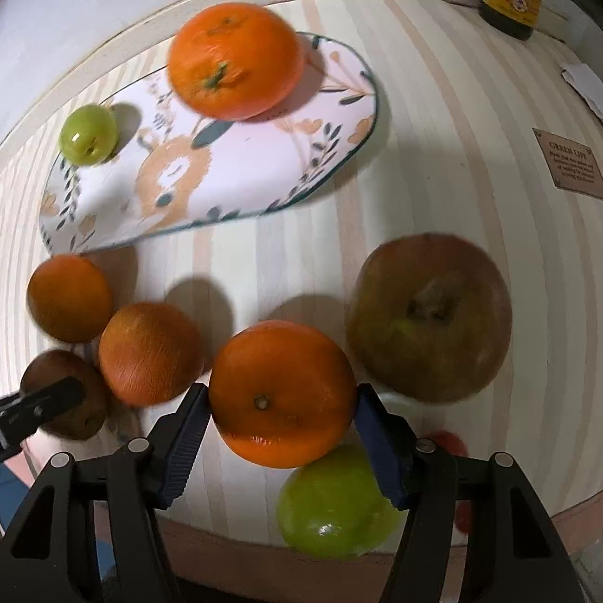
the small green fruit seen at (332, 509) camera distance: 93 millimetres
Euclidean the small green fruit seen at (332, 509)–the plate seen at (180, 168): 199 millimetres
the orange seen at (283, 388) est. width: 57 millimetres
